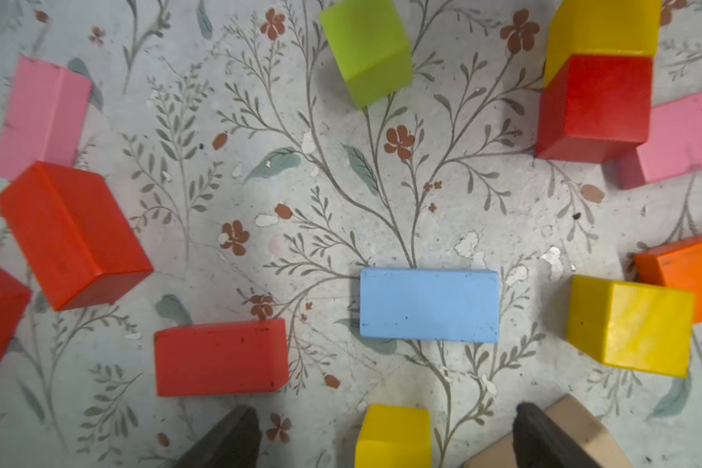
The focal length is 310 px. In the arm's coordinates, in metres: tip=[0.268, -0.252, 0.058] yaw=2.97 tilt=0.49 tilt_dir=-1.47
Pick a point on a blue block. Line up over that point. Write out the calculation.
Blue block: at (415, 303)
Spot straight below the gripper: (411, 355)
Gap right in the picture ~ 0.002 m
Gap up in the picture ~ 0.024 m
Picture right, in the arm's axes = (cos(yaw), sin(yaw)) = (cos(2.97), sin(2.97)) = (-0.985, 0.171)
Picture up, in the arm's axes = (-sin(yaw), cos(yaw)) = (-0.171, -0.985)
Move = gap right * picture right + gap up * picture up = 0.002 * (-0.985, 0.171) + 0.024 * (-0.171, -0.985) = (-0.006, -0.023) m
Target = tip + move = (0.268, -0.252) + (-0.006, -0.023) = (0.262, -0.275) m
Distance to move = sqrt((-0.006)**2 + (-0.023)**2) = 0.024 m
Lined up already (within 0.02 m)? 0.024 >= 0.02, so no
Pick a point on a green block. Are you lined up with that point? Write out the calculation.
Green block: at (363, 25)
Spot straight below the gripper: (411, 355)
Gap right in the picture ~ -0.018 m
Gap up in the picture ~ 0.132 m
Picture right, in the arm's axes = (cos(yaw), sin(yaw)) = (cos(2.97), sin(2.97)) = (-0.985, 0.171)
Picture up, in the arm's axes = (-sin(yaw), cos(yaw)) = (-0.171, -0.985)
Move = gap right * picture right + gap up * picture up = -0.018 * (-0.985, 0.171) + 0.132 * (-0.171, -0.985) = (-0.005, -0.133) m
Target = tip + move = (0.268, -0.252) + (-0.005, -0.133) = (0.263, -0.385) m
Distance to move = sqrt((-0.005)**2 + (-0.133)**2) = 0.133 m
Lined up (within 0.02 m)? 0.133 >= 0.02, so no
